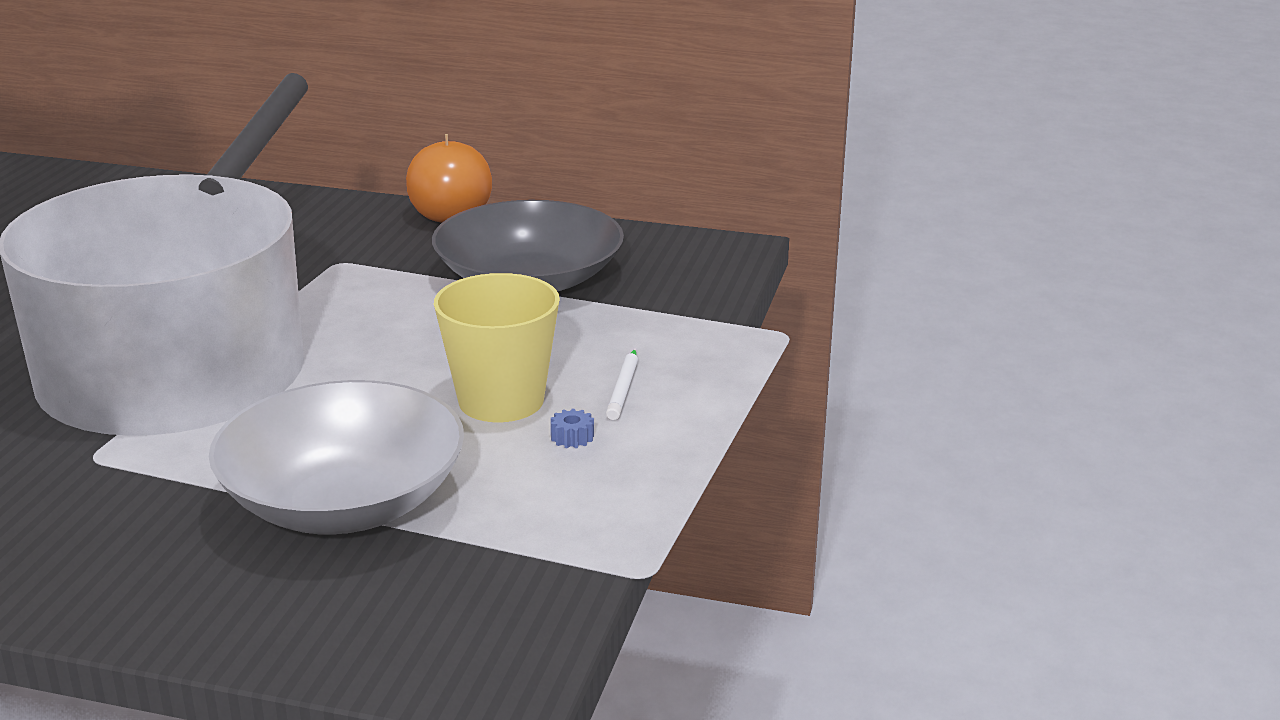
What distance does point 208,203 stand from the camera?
117.6cm

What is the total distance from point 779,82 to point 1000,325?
1.130 m

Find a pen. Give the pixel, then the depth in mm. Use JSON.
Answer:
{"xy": [622, 386], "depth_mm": 1096}

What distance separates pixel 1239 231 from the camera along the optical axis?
293.7cm

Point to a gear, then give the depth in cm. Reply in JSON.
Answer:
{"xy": [572, 428], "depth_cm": 103.4}

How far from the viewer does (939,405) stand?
92.13 inches

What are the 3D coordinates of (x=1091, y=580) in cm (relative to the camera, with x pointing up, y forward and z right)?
(-28.2, 194.7, 57.7)

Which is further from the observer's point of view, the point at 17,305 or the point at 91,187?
the point at 91,187

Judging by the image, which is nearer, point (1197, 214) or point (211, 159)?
point (211, 159)

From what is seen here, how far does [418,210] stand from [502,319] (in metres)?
0.299

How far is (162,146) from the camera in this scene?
5.937 ft

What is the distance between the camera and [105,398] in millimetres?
1038

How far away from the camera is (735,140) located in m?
1.619

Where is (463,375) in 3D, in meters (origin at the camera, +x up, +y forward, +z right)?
(-0.011, 1.053, -0.122)

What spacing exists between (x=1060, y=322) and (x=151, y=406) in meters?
1.874

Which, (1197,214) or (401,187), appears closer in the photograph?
(401,187)

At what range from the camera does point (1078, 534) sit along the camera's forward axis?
6.684ft

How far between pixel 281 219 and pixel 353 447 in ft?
0.696

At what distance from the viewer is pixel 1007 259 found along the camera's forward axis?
2818mm
